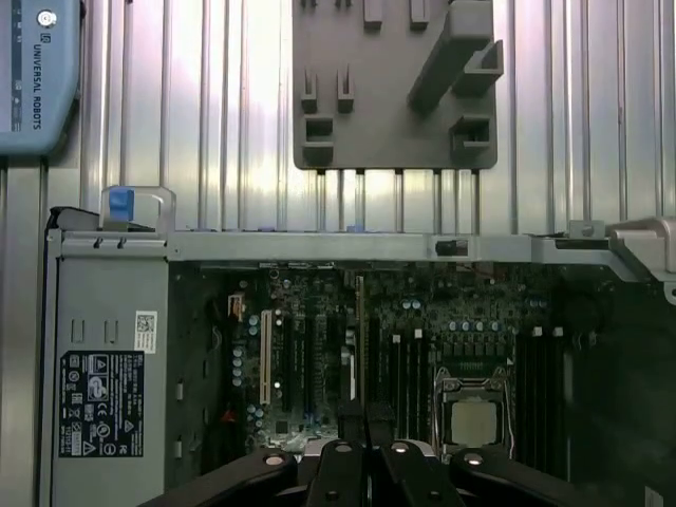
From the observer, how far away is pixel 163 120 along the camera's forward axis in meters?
0.422

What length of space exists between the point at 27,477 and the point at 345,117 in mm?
469

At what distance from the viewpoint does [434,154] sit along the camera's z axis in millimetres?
424

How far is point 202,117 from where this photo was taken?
424 millimetres

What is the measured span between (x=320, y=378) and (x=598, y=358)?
247 millimetres

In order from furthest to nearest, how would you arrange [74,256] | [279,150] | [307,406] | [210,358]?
[279,150]
[307,406]
[210,358]
[74,256]

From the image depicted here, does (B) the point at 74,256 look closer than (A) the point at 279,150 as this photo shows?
Yes

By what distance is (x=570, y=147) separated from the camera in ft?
1.428

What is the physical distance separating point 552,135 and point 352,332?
0.961 feet

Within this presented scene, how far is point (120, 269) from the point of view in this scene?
0.251m

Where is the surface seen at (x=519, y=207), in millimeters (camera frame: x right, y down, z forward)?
(189, -54, 430)

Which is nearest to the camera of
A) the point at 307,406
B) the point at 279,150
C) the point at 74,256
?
the point at 74,256

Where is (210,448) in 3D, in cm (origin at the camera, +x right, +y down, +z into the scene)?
(-10.1, 15.3, 33.6)

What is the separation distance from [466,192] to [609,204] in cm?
15.3

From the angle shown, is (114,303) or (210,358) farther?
(210,358)

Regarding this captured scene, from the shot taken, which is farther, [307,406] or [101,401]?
[307,406]

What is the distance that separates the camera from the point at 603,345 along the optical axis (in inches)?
13.90

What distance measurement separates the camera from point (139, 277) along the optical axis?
0.251 m

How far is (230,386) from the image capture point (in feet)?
1.279

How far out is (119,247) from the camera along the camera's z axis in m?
0.250

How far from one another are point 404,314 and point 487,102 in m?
0.232

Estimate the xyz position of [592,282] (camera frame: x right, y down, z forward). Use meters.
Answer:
(0.220, 0.020, 0.357)

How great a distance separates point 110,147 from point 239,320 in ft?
0.722
